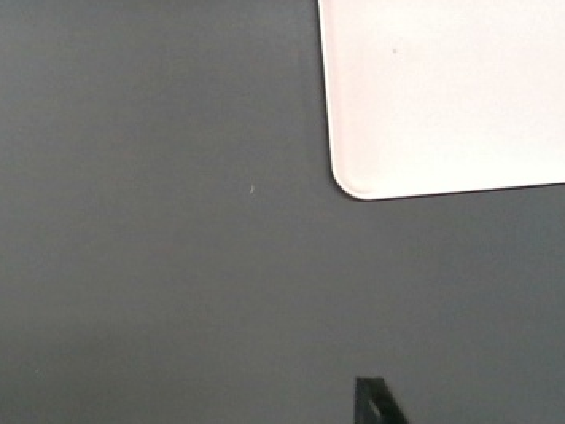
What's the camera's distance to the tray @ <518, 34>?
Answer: The camera is 58.3 centimeters from the tray @ <518, 34>.
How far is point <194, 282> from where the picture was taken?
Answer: It's 58.8 centimeters away.
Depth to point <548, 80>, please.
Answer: Depth: 59.2 centimeters.
